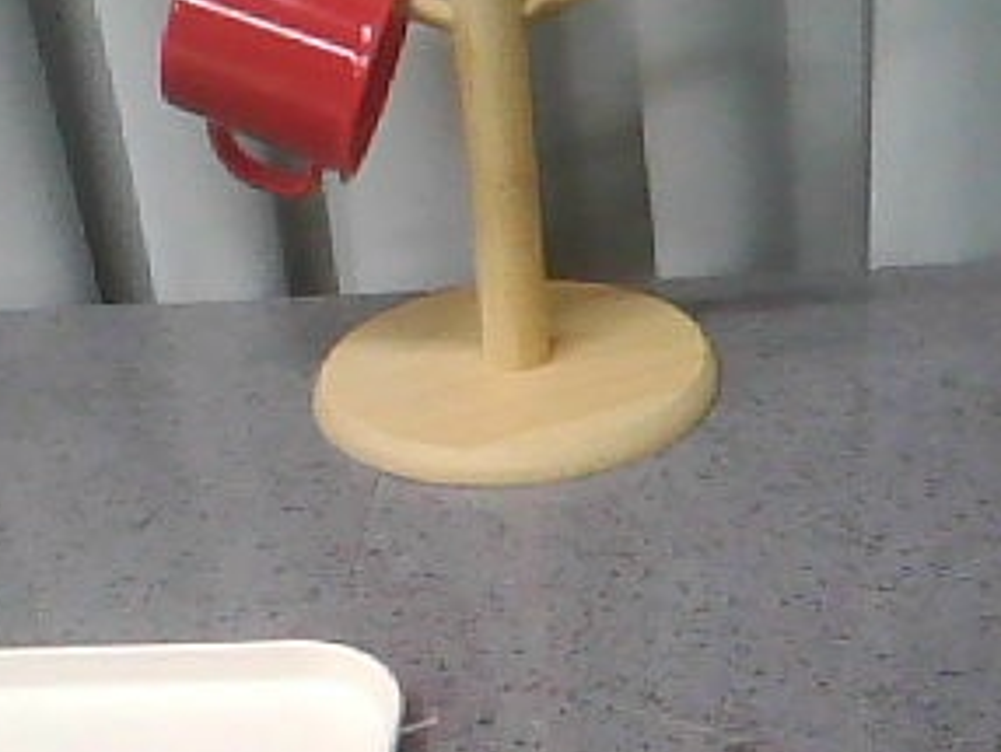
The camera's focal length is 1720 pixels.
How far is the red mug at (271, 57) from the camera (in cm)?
54.4
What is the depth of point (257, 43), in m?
0.55
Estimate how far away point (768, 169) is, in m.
0.71
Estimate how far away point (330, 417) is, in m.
0.62
